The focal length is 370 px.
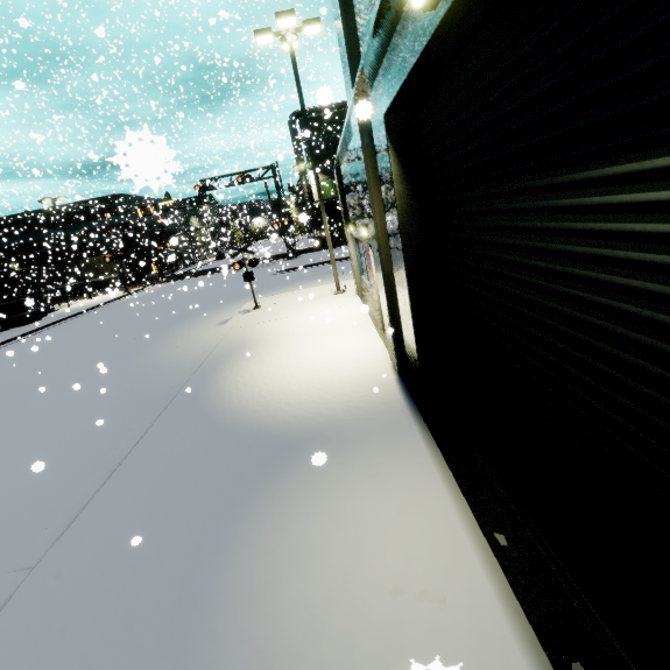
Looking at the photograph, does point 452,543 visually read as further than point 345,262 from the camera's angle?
No

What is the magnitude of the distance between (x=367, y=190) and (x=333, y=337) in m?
4.87

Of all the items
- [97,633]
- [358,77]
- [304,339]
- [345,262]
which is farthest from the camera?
[345,262]

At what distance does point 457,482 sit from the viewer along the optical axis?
179 inches

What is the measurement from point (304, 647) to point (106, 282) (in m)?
49.8

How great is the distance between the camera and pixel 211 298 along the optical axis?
2408 cm

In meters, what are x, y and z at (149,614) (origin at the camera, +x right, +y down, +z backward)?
(-1.74, 2.62, -3.56)

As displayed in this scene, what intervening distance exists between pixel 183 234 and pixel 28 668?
69.0m

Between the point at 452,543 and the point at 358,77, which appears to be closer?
the point at 452,543

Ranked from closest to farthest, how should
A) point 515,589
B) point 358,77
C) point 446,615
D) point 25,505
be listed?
point 446,615
point 515,589
point 358,77
point 25,505

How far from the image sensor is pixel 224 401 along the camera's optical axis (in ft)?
25.8

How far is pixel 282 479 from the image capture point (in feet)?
16.6

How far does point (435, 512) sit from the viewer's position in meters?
4.02

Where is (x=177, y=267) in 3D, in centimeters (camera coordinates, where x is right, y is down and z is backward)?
(-2497, -1072, -5925)

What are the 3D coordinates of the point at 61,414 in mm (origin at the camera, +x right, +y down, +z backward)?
(-7099, 2053, -9777)

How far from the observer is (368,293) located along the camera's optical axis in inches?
488

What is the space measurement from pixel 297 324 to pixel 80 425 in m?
6.54

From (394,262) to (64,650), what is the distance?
6.14m

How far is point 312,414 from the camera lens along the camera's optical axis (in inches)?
259

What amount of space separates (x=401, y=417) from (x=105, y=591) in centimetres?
416

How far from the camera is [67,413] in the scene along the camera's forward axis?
976cm

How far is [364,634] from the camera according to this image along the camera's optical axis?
3.01 m

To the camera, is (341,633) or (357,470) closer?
(341,633)
